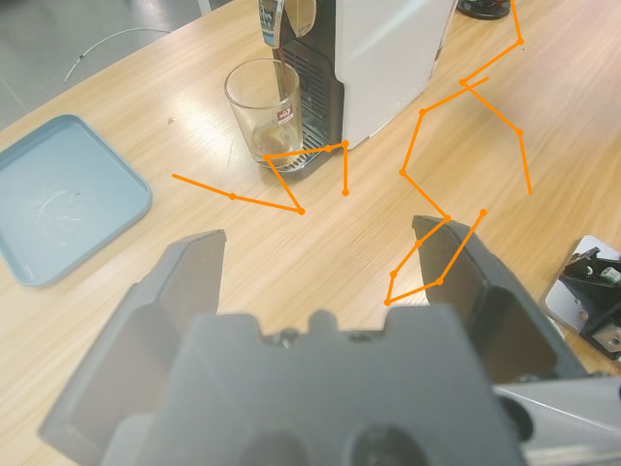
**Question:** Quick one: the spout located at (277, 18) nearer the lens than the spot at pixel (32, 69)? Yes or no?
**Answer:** yes

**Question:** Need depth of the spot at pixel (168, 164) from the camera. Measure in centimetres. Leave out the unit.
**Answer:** 37.2

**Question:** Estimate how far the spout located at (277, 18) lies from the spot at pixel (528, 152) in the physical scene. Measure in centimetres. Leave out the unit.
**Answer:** 33.8

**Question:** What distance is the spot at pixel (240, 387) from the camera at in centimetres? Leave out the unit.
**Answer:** 4.7

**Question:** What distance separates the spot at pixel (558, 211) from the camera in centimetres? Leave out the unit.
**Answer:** 32.9

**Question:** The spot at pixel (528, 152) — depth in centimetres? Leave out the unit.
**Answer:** 36.7

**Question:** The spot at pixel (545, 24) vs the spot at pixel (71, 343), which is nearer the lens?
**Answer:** spot at pixel (71, 343)

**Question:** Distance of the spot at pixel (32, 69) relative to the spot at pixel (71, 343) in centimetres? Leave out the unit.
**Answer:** 243.5

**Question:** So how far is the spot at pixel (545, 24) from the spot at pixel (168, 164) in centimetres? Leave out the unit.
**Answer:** 67.2

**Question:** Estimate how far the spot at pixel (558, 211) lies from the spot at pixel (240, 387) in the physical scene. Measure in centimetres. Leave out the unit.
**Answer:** 41.1

